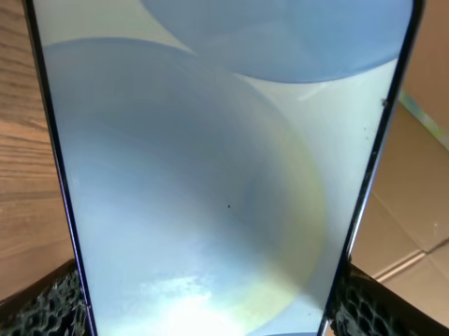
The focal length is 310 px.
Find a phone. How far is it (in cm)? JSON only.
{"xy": [219, 98], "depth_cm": 6.5}
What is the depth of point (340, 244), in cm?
8.0
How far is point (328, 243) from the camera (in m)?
0.080
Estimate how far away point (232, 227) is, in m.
0.078
